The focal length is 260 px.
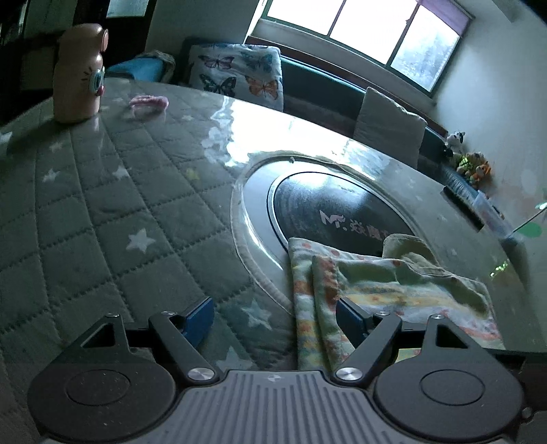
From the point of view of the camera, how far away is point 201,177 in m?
0.261

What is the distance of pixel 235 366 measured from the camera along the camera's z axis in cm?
14.4

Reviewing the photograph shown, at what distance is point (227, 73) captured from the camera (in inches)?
49.16

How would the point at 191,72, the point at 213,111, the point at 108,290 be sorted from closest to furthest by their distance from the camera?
the point at 108,290 < the point at 213,111 < the point at 191,72

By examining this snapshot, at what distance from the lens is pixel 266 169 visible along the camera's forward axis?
1.049ft

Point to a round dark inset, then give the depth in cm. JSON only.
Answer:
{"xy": [328, 208], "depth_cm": 30.9}

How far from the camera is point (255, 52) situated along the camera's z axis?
128.6 centimetres

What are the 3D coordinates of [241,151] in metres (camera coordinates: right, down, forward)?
(-0.047, -0.120, 0.330)

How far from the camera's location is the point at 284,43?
6.076 feet

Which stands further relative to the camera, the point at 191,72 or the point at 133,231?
the point at 191,72

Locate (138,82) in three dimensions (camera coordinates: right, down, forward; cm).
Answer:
(-31.0, -35.5, 42.9)

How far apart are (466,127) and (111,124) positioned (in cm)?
263.6

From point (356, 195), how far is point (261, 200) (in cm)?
16.2

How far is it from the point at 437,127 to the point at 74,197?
2763mm

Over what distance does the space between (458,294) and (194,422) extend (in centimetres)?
33.1

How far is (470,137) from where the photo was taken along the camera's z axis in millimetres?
1667

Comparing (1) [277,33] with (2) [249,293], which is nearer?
(2) [249,293]

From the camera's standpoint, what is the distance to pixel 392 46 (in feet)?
6.163
